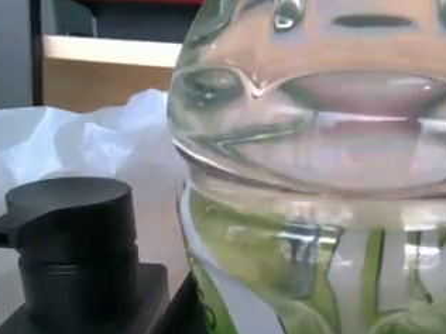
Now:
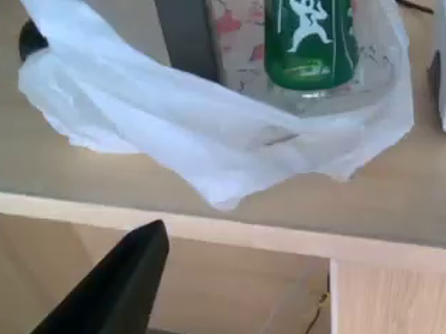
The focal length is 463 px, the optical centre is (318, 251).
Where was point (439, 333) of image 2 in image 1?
out of view
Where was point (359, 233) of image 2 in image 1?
out of view
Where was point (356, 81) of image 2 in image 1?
out of view
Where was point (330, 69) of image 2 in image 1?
out of view
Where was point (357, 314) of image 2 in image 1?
out of view
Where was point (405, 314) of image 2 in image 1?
out of view
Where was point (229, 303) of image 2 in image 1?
out of view
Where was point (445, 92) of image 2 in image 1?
out of view
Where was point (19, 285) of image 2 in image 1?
out of view
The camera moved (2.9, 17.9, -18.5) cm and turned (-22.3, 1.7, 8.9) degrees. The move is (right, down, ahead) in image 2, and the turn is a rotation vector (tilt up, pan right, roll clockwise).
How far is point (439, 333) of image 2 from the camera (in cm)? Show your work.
Match in image 1: out of view, so can't triangulate
Depth ≈ 29.6 cm
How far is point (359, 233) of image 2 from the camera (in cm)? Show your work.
Match in image 1: out of view, so can't triangulate
Depth ≈ 26.0 cm
